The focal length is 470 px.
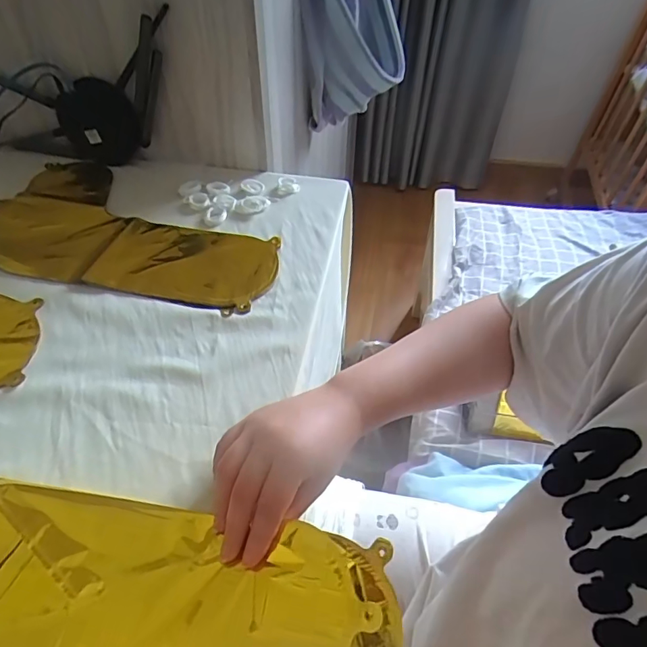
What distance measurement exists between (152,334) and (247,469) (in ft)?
0.691

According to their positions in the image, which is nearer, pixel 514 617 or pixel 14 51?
pixel 514 617

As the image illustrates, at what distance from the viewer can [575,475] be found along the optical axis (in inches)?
11.39

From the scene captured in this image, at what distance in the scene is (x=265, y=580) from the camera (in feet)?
1.032

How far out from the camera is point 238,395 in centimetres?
42.9

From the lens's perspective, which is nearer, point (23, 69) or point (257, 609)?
point (257, 609)

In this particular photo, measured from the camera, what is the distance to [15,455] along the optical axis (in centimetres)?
38.2

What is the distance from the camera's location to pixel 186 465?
38.0 cm

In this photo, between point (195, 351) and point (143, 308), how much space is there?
8.7cm

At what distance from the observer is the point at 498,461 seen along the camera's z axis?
744mm

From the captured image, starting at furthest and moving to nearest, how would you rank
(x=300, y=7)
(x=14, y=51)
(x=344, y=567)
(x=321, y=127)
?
(x=321, y=127) > (x=300, y=7) > (x=14, y=51) > (x=344, y=567)

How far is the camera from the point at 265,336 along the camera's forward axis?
0.474 meters

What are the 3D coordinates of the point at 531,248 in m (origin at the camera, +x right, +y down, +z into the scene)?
(0.491, -0.175, 1.133)

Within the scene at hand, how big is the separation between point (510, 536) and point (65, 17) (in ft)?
2.459

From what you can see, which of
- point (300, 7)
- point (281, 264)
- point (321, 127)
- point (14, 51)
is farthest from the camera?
point (321, 127)

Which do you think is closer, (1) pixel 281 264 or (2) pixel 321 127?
(1) pixel 281 264

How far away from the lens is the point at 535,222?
1.232 metres

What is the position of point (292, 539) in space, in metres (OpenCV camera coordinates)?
(-0.023, 0.151, 0.323)

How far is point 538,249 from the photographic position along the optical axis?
3.729 ft

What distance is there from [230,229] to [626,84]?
6.030 ft

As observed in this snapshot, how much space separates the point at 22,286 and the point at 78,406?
0.648 feet

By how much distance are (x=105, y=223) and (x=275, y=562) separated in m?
0.483

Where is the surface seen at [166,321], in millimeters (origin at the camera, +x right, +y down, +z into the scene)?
(-167, -1, 489)
